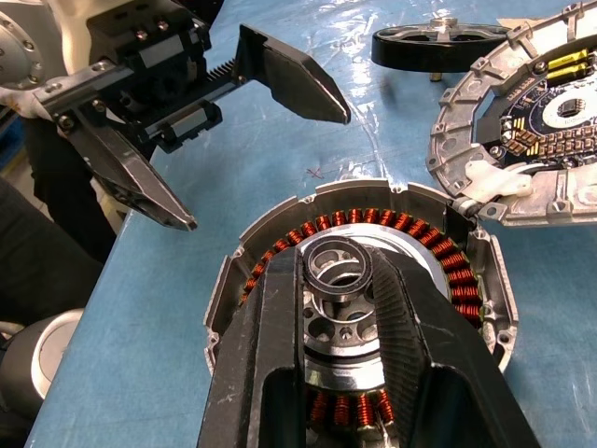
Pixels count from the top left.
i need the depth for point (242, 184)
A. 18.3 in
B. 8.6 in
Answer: B. 8.6 in
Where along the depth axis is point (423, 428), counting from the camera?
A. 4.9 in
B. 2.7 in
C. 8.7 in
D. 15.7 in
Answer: B. 2.7 in
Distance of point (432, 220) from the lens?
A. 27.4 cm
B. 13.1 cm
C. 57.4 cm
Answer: B. 13.1 cm
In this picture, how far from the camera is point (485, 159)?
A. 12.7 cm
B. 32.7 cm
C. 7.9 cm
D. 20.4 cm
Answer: A. 12.7 cm
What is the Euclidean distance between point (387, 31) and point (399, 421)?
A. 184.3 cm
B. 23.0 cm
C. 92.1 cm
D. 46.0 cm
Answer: B. 23.0 cm
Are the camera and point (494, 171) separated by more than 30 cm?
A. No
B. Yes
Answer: A. No
